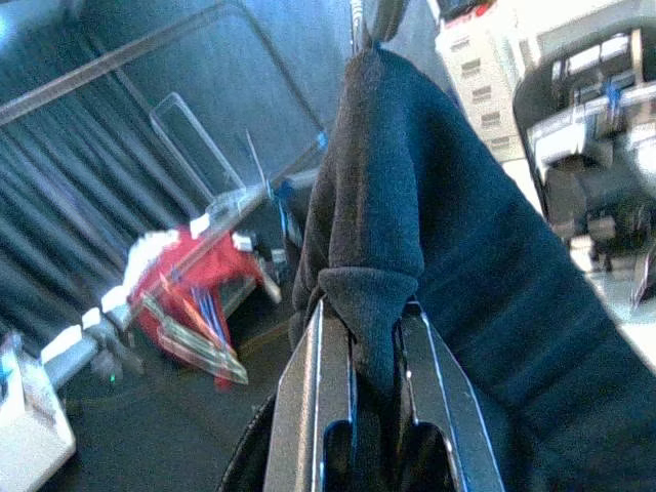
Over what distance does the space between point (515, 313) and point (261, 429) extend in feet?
0.236

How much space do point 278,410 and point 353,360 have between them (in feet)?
0.053

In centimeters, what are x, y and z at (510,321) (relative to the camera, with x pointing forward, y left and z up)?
(11.0, -4.8, -2.0)

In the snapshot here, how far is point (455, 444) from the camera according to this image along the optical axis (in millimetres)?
63

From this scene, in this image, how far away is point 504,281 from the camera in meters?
0.110

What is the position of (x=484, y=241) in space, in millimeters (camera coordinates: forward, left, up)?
(108, -40, 1)

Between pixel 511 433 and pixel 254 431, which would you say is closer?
pixel 254 431

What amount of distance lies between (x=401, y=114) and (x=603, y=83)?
1023 millimetres

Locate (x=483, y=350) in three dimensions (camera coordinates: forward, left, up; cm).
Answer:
(10.9, -4.0, -2.8)

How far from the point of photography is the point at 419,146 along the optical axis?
102 millimetres

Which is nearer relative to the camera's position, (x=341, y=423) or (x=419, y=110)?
(x=341, y=423)

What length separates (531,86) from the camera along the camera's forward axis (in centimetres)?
98.9

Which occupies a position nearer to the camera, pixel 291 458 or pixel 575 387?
pixel 291 458

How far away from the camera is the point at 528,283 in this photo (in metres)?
0.110

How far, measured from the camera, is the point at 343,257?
87 millimetres

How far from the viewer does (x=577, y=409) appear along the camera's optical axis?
0.107 meters

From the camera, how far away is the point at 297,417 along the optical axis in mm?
67

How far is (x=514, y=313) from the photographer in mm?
110

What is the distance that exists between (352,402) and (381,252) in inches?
1.16

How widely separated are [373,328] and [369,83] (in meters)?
0.055
